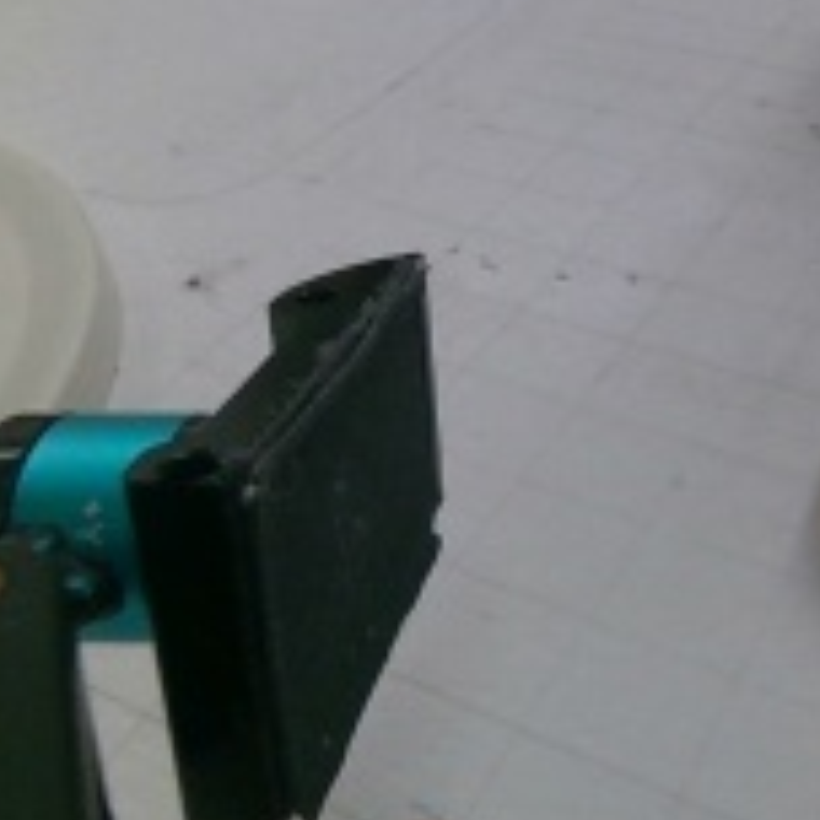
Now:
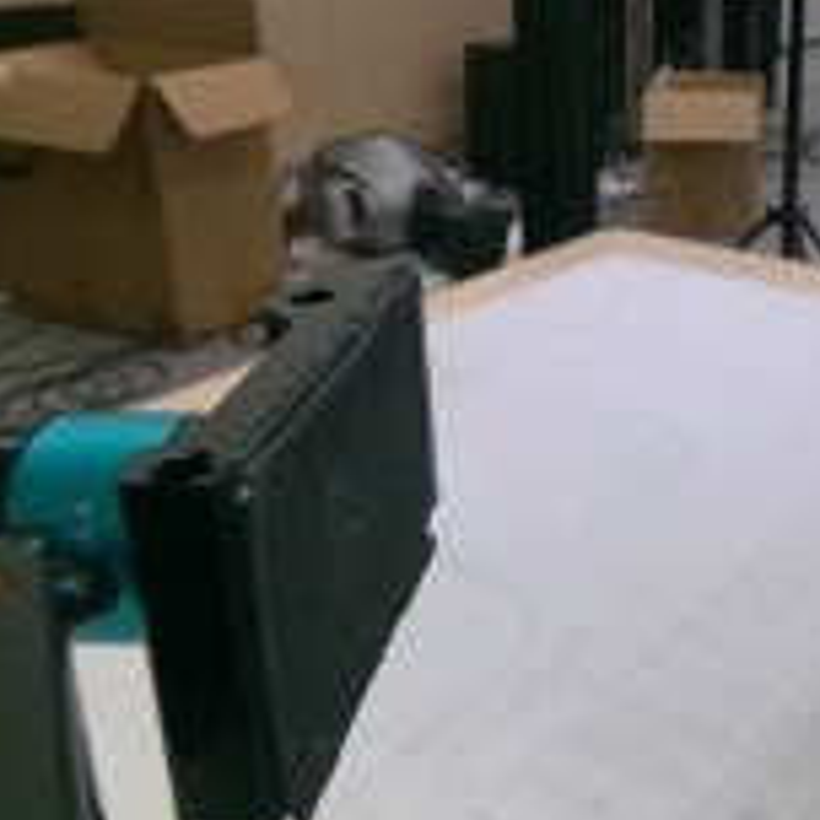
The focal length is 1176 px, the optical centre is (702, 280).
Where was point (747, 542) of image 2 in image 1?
out of view
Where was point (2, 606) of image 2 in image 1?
on the gripper
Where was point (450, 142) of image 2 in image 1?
out of view
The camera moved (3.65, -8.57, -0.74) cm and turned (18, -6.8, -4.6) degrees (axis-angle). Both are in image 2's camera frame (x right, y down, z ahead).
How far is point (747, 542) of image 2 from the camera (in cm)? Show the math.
Same point in image 1: out of view, so can't triangulate
Depth ≈ 42.8 cm
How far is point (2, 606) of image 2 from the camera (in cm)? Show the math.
Same point in image 1: it moves with the camera, so can't triangulate
Depth ≈ 6.1 cm
